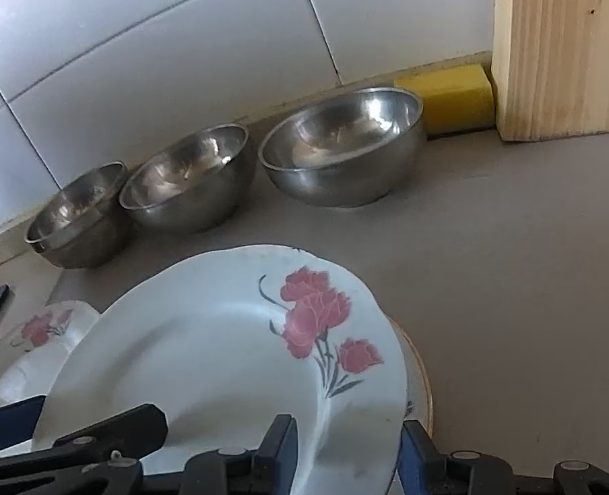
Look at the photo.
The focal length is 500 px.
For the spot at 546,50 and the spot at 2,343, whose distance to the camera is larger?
The spot at 2,343

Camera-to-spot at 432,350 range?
22.5 cm

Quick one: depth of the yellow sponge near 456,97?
34.9 cm

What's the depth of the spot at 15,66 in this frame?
42.0 cm

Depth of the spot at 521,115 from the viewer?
31.8 cm

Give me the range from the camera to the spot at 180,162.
41.2 cm

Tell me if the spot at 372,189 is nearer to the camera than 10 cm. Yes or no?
No

